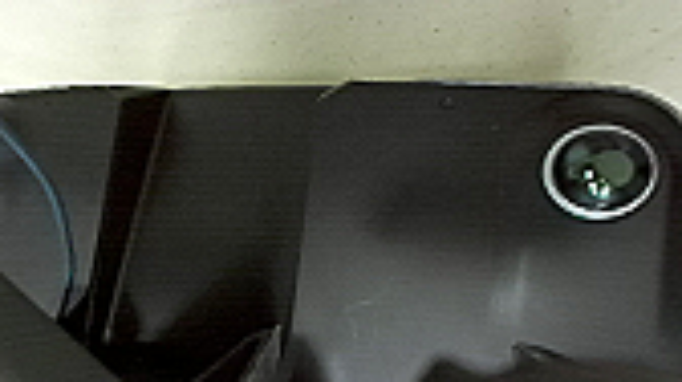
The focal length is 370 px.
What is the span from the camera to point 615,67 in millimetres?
445

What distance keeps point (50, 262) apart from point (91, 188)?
77 mm

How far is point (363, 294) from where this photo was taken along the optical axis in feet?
0.79

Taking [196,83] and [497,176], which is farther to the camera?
[196,83]

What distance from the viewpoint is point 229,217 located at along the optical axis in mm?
324

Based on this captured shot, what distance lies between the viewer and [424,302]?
231 millimetres

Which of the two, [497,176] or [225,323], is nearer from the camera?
[497,176]

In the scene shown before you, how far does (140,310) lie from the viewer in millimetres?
330

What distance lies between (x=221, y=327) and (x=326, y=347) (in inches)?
4.32

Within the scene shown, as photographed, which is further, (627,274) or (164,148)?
(164,148)

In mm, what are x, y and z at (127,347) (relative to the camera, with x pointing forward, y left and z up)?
(321, 186, -138)

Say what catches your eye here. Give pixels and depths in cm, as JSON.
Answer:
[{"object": "pale speckled floor", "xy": [306, 34], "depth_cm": 56.3}]

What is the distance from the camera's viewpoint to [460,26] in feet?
1.64

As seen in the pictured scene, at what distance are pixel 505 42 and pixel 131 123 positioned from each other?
17.88 inches

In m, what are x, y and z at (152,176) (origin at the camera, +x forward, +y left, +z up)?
(0.356, 0.183, 0.013)

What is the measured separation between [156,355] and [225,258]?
101mm

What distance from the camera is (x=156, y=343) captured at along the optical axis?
32.0 cm

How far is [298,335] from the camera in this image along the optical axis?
249 millimetres
